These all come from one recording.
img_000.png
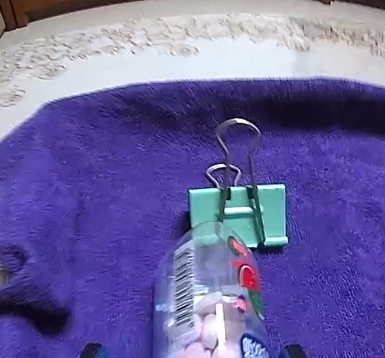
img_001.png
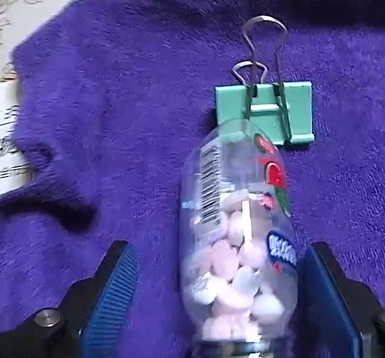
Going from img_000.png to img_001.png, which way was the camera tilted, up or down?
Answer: Down
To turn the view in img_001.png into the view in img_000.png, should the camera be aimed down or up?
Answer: Up
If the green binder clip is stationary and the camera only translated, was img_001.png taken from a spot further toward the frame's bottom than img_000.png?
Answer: Yes
